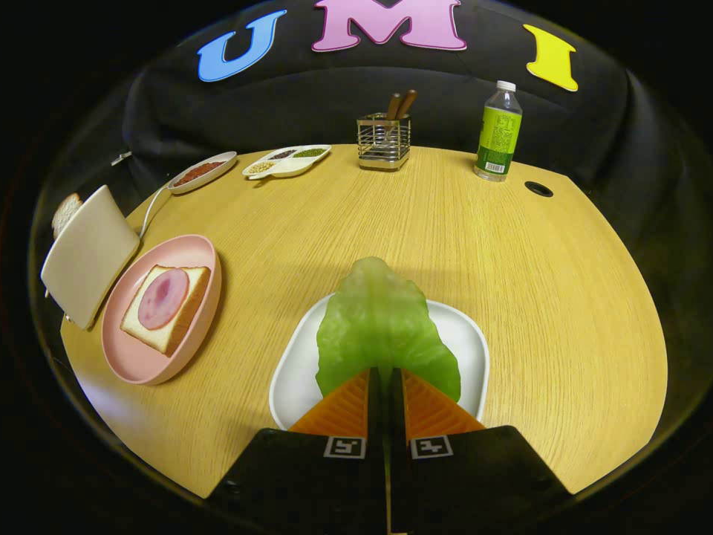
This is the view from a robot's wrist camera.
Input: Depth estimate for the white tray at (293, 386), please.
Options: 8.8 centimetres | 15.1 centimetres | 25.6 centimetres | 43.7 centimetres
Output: 15.1 centimetres
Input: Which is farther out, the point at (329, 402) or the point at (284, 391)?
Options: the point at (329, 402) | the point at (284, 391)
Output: the point at (284, 391)
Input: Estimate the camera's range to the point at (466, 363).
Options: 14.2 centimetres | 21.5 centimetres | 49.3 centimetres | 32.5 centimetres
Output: 14.2 centimetres
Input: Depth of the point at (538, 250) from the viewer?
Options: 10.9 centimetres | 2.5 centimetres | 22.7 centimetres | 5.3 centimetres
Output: 22.7 centimetres
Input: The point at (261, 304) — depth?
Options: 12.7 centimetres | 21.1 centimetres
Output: 21.1 centimetres
